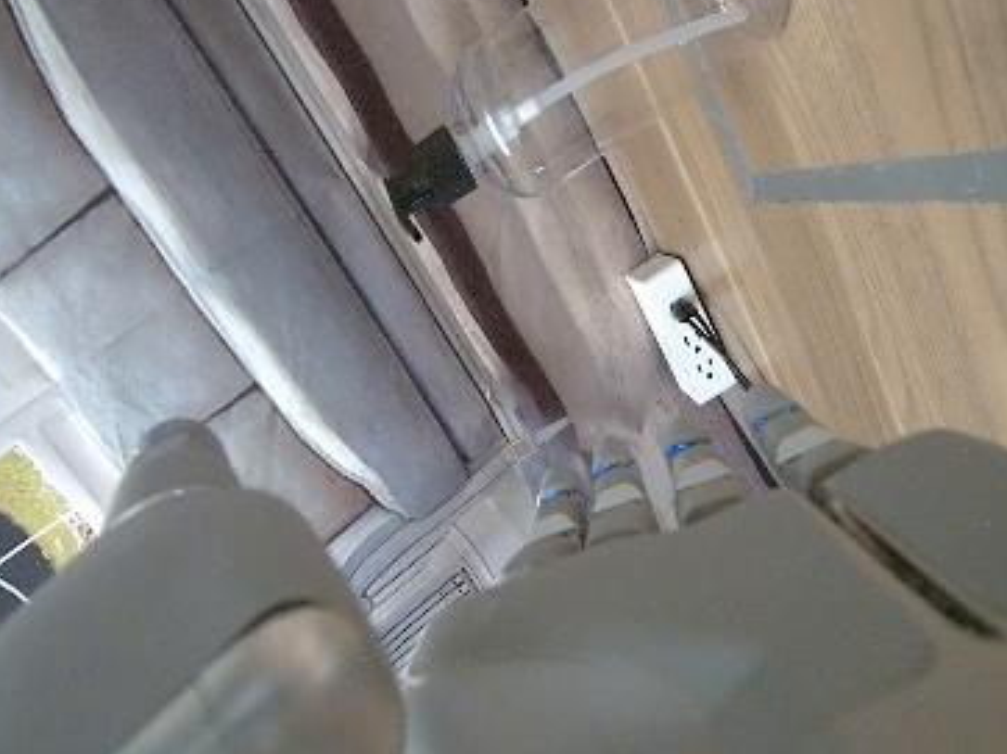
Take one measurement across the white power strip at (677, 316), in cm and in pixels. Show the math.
Physical size ≈ 14.8 cm
Edges: (648, 259), (717, 395)
Size in the image = √((717 − 648)² + (395 − 259)²) = 153 px
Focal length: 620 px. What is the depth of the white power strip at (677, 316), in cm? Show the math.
Depth = focal length × physical size ÷ size in the image = 620 × 14.8 ÷ 153 = 60.0 cm
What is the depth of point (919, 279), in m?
0.28
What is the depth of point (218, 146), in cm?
53.0
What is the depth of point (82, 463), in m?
0.58
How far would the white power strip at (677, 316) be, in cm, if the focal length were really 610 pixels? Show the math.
Depth = focal length × physical size ÷ size in the image = 610 × 14.8 ÷ 153 = 59.0 cm
